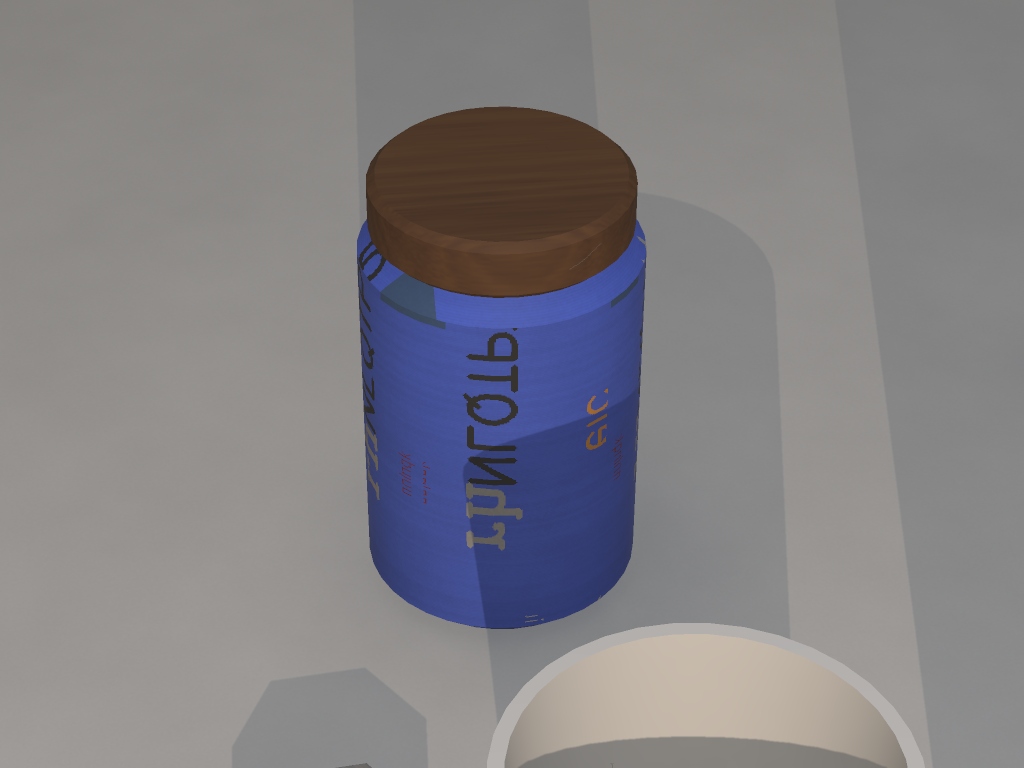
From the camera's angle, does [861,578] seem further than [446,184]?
Yes

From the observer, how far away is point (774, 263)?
711 mm

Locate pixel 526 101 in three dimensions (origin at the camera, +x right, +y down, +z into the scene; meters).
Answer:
(0.005, -0.096, 0.788)

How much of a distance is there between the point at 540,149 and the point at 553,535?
93mm

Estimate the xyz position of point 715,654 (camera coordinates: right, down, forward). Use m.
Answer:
(0.038, 0.050, 0.429)

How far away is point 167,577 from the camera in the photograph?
0.595m

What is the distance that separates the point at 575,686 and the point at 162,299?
305 mm

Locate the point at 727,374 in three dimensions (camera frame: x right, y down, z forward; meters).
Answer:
(0.062, -0.003, 0.665)

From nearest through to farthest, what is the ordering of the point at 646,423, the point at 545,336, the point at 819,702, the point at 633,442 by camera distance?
1. the point at 819,702
2. the point at 545,336
3. the point at 633,442
4. the point at 646,423

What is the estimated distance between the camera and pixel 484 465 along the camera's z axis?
54.1cm

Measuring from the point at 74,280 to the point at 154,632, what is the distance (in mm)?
161

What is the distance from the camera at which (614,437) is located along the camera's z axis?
0.553 meters

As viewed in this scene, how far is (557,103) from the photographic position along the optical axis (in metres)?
0.787

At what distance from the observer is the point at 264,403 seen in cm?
65.3

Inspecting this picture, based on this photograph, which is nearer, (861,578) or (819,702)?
(819,702)

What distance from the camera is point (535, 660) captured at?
57.1 centimetres

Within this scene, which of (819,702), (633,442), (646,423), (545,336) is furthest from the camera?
(646,423)

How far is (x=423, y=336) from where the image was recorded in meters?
0.524

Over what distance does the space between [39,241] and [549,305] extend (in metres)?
0.254

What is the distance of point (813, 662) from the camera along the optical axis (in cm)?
42.1

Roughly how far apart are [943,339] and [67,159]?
289mm

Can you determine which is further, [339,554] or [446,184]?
[339,554]

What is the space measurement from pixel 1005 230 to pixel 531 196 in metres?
0.252
